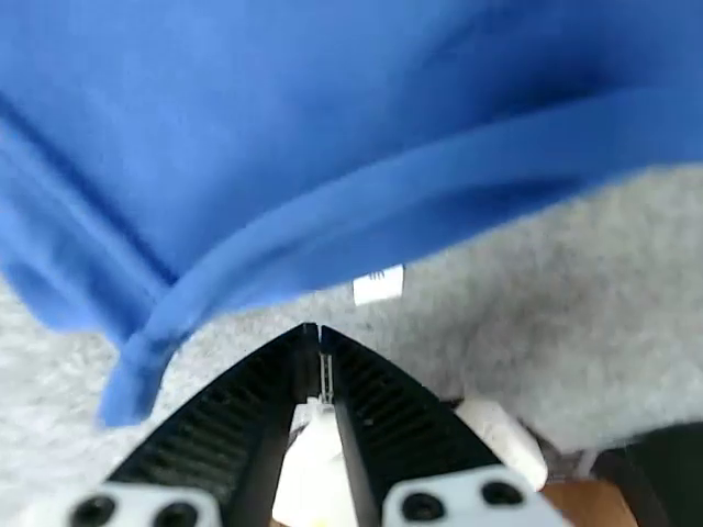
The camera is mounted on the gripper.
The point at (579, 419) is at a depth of 207 millimetres.
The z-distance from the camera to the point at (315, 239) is 135 millimetres.
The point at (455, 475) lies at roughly 77 millimetres from the camera.
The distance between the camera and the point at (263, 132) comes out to 117 millimetres.
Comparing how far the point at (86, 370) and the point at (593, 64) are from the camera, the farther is the point at (86, 370).
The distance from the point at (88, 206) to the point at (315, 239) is 57 millimetres.
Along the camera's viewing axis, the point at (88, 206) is 125 millimetres out.
